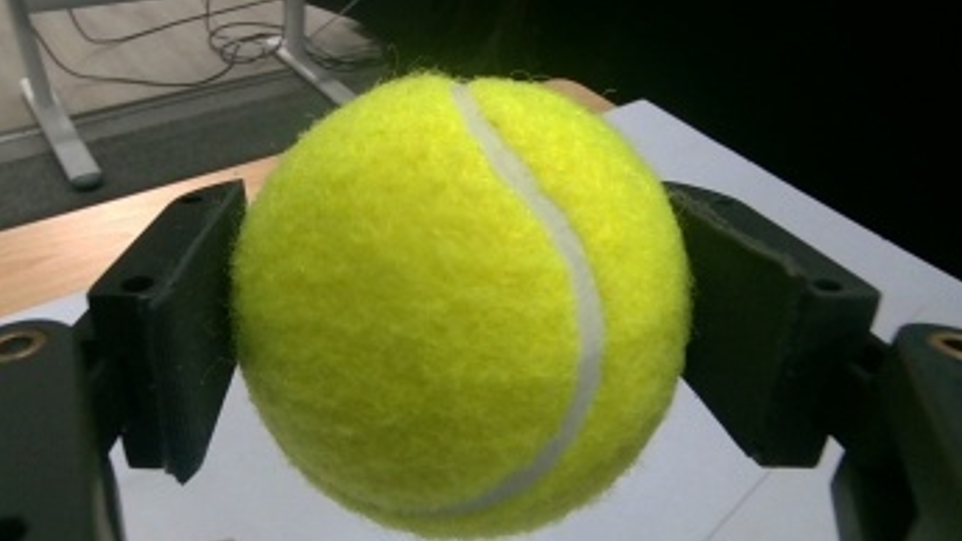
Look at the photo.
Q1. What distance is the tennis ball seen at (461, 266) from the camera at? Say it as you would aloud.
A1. Seven centimetres.

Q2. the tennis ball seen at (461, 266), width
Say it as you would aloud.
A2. Seven centimetres.

